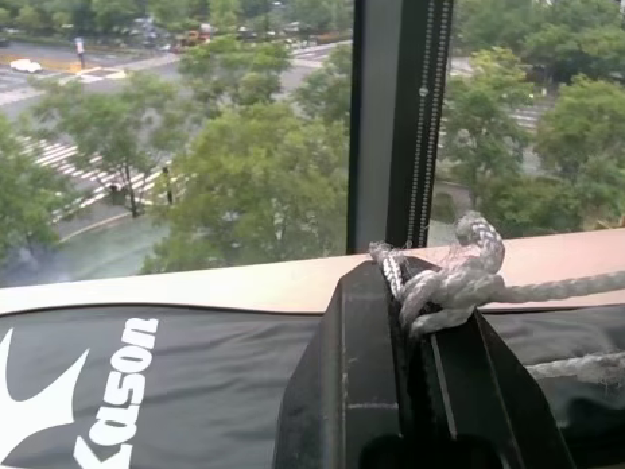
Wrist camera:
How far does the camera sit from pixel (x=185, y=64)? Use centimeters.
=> 86.8cm
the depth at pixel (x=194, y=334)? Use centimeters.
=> 31.5cm
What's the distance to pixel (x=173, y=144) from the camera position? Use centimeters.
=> 92.8cm
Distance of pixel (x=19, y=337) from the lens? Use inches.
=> 12.5in
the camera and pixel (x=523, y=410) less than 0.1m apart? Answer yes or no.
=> yes
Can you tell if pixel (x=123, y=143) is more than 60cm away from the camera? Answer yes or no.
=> yes
